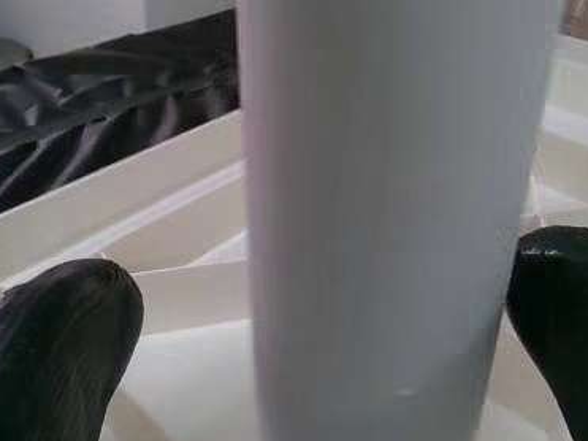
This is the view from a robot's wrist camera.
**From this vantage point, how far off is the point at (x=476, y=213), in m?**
approx. 0.074 m

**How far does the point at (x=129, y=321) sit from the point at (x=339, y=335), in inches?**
approx. 1.3 in

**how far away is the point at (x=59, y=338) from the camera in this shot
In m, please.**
approx. 0.072 m

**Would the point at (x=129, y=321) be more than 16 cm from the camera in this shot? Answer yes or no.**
no

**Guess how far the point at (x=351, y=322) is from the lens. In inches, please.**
approx. 3.1 in

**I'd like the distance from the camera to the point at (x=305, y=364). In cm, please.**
approx. 8.3 cm

